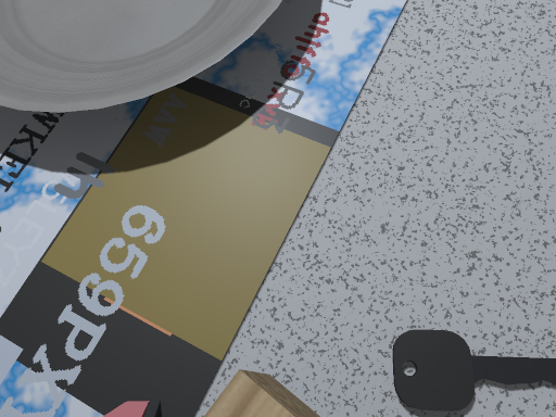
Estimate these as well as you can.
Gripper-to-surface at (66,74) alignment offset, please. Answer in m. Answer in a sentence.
The alignment correction needed for the surface at (66,74) in the tool frame is 0.090 m to the left and 0.066 m up.
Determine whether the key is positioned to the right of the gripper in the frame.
yes
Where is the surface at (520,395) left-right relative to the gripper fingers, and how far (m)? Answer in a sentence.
The horizontal offset in the image from the tool tip to the surface at (520,395) is 0.049 m to the right.
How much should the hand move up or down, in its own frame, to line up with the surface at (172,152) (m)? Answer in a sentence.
According to the wrist camera, the surface at (172,152) sits relative to the claw's center line at 0.039 m up.
